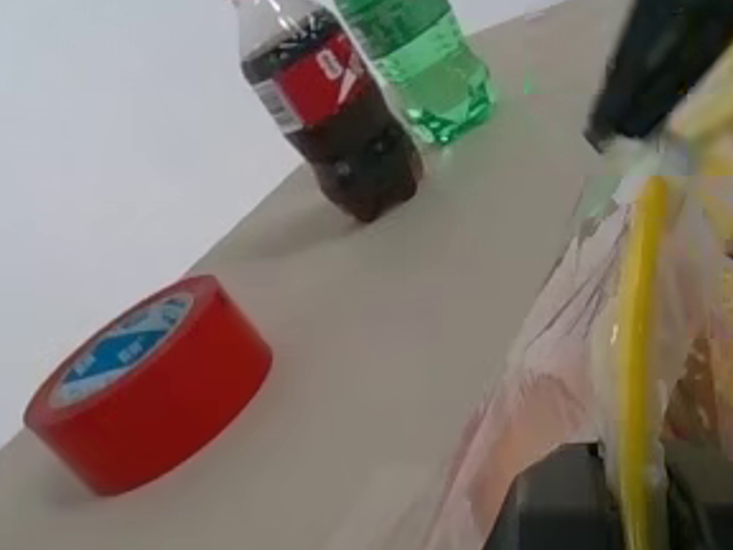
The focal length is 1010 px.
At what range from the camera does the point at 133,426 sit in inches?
18.07

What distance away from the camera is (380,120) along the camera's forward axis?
57.3 centimetres

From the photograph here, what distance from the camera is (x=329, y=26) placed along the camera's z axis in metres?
0.56

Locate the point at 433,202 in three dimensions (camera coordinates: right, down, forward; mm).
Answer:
(39, -40, 573)

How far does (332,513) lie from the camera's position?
1.168 feet

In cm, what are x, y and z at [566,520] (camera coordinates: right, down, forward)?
(1.5, 1.8, 7.3)

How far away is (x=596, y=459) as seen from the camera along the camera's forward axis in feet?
0.27

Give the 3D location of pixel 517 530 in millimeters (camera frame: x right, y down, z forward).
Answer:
(11, 19, 73)

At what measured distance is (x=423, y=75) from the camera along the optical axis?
60.8 cm

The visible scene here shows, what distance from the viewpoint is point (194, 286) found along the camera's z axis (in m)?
0.52

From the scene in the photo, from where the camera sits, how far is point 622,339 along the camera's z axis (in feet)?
0.30

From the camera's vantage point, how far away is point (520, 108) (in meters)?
0.62
